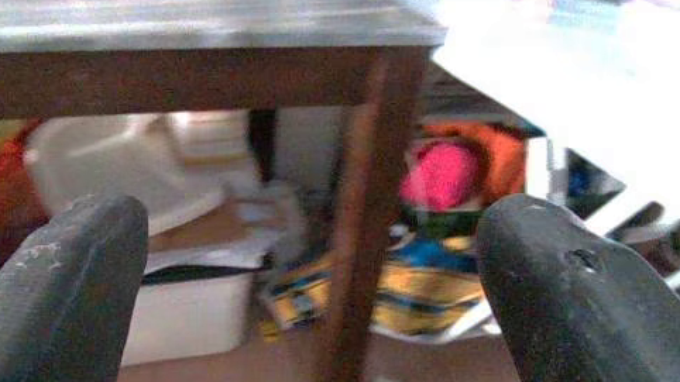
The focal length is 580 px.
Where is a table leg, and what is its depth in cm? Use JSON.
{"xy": [380, 126], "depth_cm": 68.2}
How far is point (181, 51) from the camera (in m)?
0.563
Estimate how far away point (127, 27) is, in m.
0.538
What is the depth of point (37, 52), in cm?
52.7
